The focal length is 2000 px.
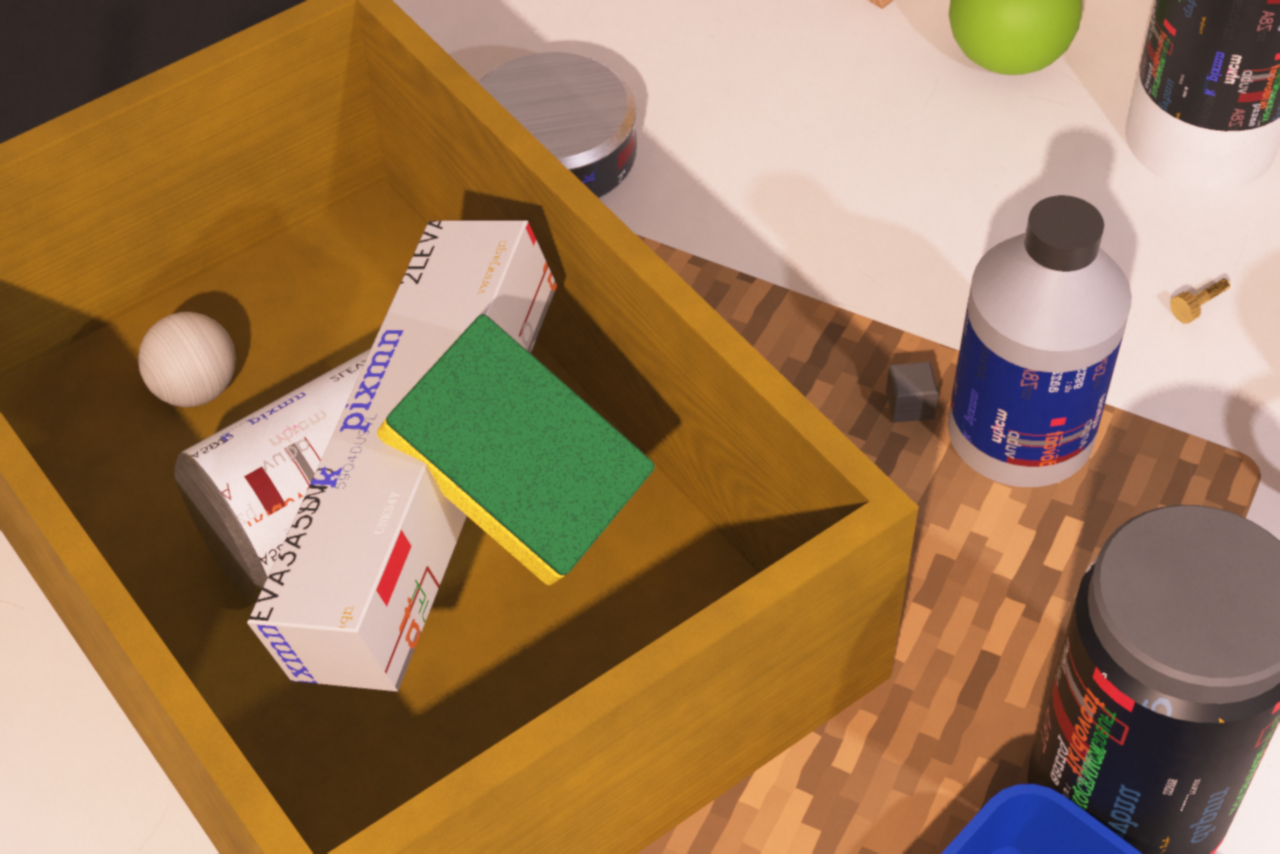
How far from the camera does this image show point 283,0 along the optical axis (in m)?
2.108

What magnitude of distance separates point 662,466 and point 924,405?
0.399 feet

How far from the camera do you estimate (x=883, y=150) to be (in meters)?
1.013

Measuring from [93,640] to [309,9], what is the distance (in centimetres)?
30.8

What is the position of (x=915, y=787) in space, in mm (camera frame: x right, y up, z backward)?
(109, -143, -791)

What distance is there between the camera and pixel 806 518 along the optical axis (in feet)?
2.570

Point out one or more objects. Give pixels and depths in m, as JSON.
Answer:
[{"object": "bottle", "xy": [1039, 348], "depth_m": 0.809}, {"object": "box", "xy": [381, 495], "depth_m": 0.734}]

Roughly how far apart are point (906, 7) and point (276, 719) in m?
0.527

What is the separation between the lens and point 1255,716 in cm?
66.7

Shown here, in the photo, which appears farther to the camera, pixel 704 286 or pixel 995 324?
pixel 704 286

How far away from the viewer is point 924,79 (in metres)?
1.046

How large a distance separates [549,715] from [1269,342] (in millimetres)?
434

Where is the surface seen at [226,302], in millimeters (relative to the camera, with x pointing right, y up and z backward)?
(-197, 59, -952)

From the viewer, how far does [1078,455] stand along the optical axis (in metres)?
0.875

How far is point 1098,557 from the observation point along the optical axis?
0.684 metres

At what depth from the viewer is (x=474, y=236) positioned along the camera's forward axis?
812 millimetres

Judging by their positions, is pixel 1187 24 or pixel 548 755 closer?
pixel 548 755

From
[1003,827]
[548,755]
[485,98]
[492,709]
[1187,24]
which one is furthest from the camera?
[1187,24]
